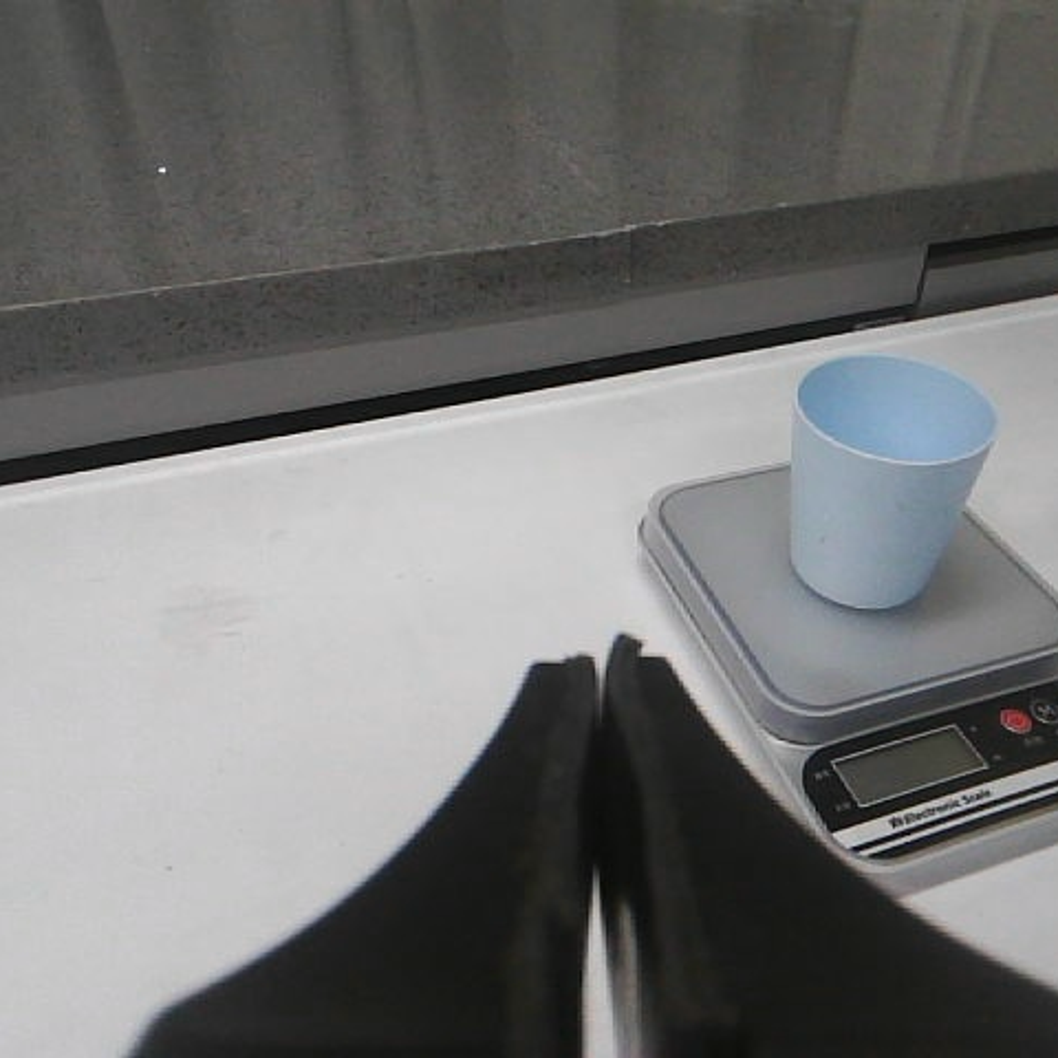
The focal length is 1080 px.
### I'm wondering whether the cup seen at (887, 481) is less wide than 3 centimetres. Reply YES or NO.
NO

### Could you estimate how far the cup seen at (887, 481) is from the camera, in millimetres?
roughly 388 millimetres

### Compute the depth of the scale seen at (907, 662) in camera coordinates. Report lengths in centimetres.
roughly 41.7 centimetres

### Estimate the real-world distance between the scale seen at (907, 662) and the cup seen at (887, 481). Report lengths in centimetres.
roughly 7.7 centimetres

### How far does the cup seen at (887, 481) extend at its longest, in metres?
roughly 0.101 metres

